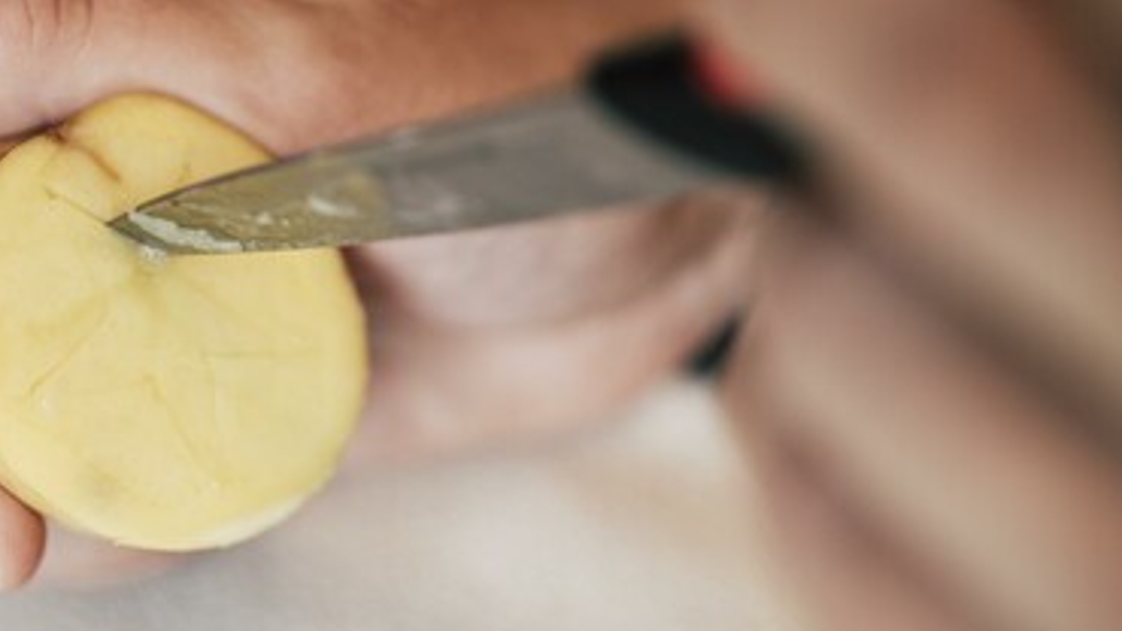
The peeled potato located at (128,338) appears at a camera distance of 13 in.
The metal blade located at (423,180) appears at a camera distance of 12 in.
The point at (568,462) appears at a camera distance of 17 in.
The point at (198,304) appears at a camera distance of 14 in.
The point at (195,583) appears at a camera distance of 16 in.
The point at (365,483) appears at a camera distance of 16 in.
